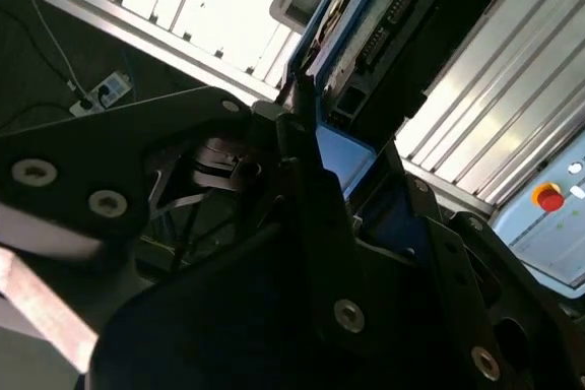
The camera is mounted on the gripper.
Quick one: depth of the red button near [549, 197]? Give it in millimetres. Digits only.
512

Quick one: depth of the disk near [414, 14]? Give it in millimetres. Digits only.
105

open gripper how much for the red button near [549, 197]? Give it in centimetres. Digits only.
3.9

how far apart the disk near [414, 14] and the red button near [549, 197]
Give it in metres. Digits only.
0.504

